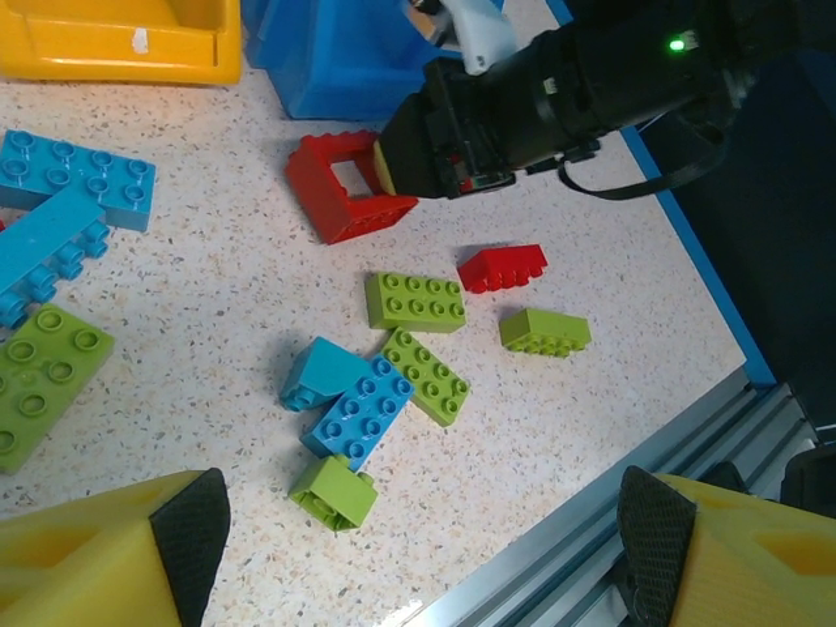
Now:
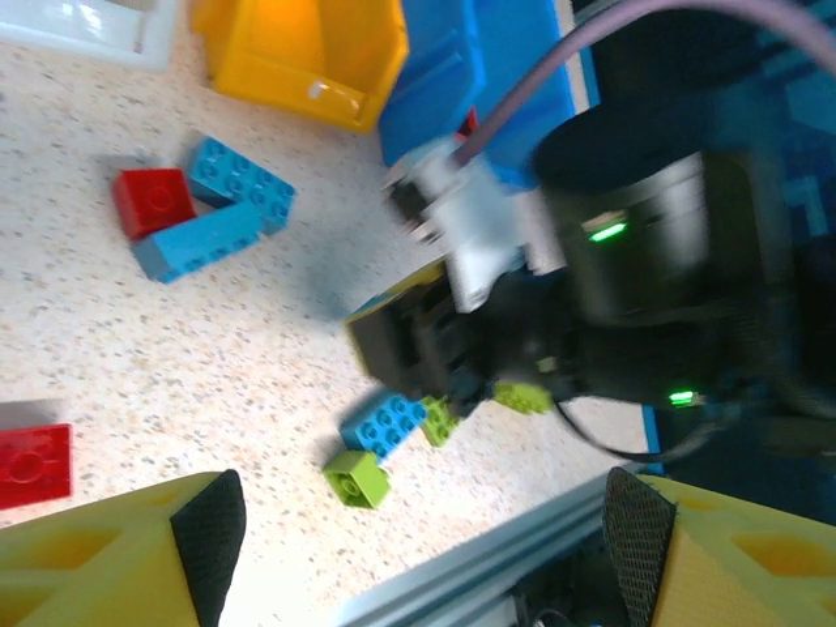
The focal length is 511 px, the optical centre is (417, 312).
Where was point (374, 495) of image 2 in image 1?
[355, 511]
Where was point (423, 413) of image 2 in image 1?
[408, 387]
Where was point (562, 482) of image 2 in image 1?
[641, 426]
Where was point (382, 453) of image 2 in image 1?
[358, 452]
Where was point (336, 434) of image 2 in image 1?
[297, 444]
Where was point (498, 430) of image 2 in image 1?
[531, 385]
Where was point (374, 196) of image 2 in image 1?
[280, 157]
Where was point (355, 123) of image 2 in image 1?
[215, 68]
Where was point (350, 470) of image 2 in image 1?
[311, 488]
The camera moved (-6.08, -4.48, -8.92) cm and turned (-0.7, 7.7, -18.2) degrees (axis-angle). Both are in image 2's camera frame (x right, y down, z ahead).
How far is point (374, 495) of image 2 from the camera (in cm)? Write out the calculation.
In image 1: (355, 511)
Lens distortion: small
With the camera's turn undone = (355, 511) rotated by (0.7, -7.7, 18.2) degrees = (225, 469)
Disparity in x = 225 - 374 = -149 px
Pixels from centre = 225 - 417 = -192 px
Depth = (focal length · move right - pixels from centre · move ahead) / disparity = (511 · (-6.08) - (-192) · (-8.92)) / (-149) = (-3106.88 - 1712.64) / (-149) = -4819.52 / (-149) = 32.3 cm
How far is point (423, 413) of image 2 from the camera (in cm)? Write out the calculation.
In image 1: (408, 387)
Lens distortion: small
With the camera's turn undone = (408, 387) rotated by (0.7, -7.7, 18.2) degrees = (318, 364)
Disparity in x = 318 - 423 = -105 px
Pixels from centre = 318 - 417 = -99 px
Depth = (focal length · move right - pixels from centre · move ahead) / disparity = (511 · (-6.08) - (-99) · (-8.92)) / (-105) = (-3106.88 - 883.08) / (-105) = -3989.96 / (-105) = 38.0 cm
